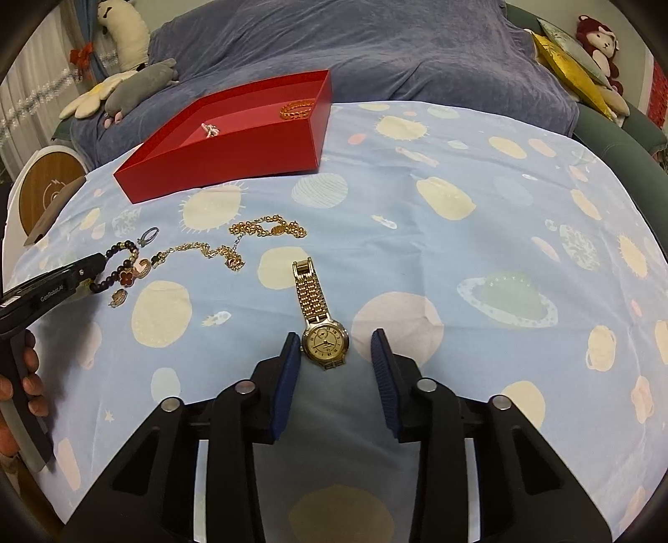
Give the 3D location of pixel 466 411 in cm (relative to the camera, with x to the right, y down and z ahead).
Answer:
(4.4, 4.6, 6.8)

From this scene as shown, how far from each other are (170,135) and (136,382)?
346 mm

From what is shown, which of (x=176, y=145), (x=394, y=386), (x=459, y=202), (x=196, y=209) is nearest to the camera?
(x=394, y=386)

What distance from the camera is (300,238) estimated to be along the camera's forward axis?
0.172 metres

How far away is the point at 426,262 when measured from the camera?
0.488 feet

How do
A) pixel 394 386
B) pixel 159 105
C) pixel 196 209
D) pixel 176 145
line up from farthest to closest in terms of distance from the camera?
pixel 159 105 → pixel 176 145 → pixel 196 209 → pixel 394 386

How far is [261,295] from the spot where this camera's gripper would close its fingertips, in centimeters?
5.3

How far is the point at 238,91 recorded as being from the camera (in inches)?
13.03

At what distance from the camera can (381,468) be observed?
0.087 meters

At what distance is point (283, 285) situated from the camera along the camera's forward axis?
0.151 metres

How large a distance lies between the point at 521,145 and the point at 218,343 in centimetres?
38.7

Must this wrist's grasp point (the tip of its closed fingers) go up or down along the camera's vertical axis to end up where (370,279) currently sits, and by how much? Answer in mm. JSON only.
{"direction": "up", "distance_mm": 32}

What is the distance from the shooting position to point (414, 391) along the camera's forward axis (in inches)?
2.95

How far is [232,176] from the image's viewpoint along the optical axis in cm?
21.5

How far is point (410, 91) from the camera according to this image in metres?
0.612

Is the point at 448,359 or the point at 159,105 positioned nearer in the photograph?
the point at 448,359

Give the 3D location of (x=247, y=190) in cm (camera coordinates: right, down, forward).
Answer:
(-7.6, -7.1, 20.9)

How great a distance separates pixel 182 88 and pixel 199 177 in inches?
37.92

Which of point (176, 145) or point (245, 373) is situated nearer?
point (245, 373)

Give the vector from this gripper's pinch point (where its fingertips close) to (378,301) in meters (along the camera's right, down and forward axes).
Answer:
(0.023, -0.020, 0.009)

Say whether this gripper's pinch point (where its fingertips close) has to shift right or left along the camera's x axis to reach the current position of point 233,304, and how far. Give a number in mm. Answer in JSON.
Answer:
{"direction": "left", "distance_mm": 62}

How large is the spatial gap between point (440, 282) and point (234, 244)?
0.140 meters

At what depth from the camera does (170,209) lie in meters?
0.208

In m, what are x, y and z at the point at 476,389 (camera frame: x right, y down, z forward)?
(0.070, 0.058, 0.103)

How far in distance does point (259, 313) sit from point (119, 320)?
0.399ft

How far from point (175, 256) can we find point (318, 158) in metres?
0.147

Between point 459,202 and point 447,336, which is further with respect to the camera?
point 459,202
